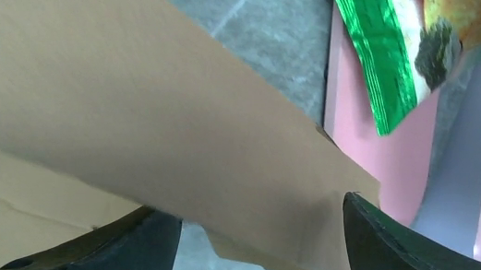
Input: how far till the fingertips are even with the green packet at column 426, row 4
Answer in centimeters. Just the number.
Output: 20.6
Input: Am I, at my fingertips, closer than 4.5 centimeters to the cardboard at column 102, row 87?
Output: no
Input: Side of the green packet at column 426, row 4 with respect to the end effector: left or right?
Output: right
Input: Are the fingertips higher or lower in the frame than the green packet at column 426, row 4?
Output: lower
